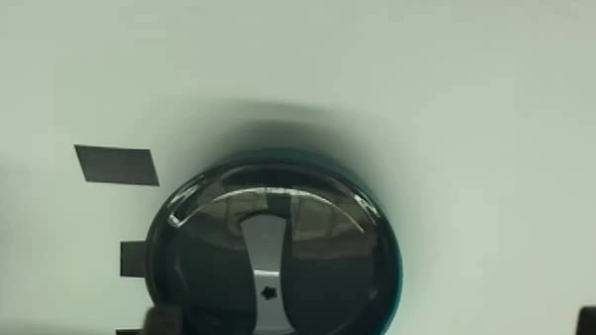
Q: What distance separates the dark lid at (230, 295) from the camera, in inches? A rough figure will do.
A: ~13 in
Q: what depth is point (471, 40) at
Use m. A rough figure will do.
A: ~0.32 m
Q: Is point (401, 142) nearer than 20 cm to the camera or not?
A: no
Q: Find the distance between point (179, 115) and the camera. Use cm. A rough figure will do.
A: ~33 cm
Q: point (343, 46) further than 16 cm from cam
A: yes
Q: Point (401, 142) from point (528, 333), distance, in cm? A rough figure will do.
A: ~12 cm
